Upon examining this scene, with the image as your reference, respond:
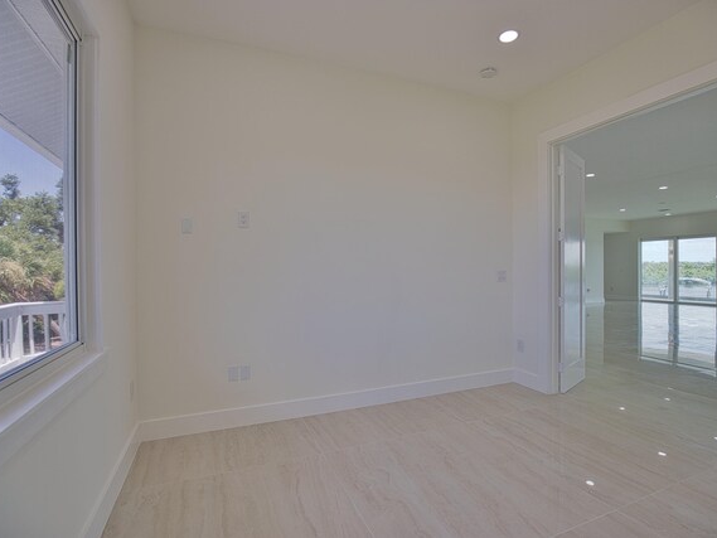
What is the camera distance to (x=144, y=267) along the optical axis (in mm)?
2501

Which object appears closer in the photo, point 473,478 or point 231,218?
point 473,478

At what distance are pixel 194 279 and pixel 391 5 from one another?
2.31 metres

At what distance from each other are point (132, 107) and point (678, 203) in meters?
12.2

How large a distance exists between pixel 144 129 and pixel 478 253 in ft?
9.97

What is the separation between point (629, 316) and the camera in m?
8.69

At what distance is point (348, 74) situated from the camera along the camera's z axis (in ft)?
10.1

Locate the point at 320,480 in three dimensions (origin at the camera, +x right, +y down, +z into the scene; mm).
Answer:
(-214, 1203, 2015)

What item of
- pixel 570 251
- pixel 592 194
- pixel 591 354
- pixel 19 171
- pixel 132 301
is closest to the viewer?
pixel 19 171

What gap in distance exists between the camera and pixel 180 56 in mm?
2583

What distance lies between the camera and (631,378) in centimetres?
373

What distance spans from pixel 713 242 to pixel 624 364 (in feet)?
32.9

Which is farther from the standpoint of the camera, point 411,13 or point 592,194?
point 592,194

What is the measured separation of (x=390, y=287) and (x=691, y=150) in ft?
17.1

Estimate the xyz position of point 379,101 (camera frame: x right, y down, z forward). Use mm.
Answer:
(194, -1506, 3172)

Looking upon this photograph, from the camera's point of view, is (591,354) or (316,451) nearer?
(316,451)

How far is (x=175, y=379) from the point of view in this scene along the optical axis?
2.57 meters

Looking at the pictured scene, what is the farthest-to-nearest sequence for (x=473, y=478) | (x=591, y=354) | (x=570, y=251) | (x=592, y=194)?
(x=592, y=194)
(x=591, y=354)
(x=570, y=251)
(x=473, y=478)

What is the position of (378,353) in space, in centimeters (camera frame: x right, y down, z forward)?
(18, 75, 315)

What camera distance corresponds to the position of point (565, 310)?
3.34 meters

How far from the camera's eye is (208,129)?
264 cm

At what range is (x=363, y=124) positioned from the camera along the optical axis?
3.11 meters

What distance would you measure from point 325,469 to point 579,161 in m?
3.80
